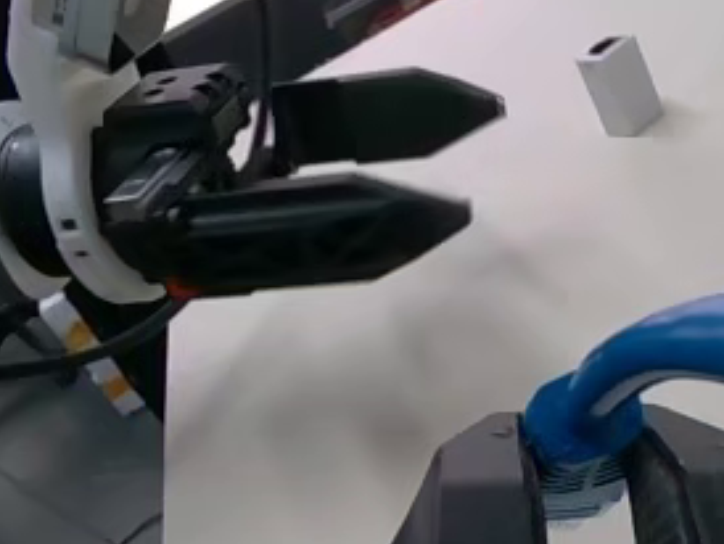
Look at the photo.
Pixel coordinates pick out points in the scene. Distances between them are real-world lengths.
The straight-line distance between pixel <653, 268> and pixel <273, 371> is 14.8 cm.
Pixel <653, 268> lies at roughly 32.4 cm from the camera.
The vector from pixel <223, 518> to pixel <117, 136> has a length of 12.0 cm.
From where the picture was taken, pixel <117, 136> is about 31.0 cm away.
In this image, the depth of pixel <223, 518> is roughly 32.8 cm.
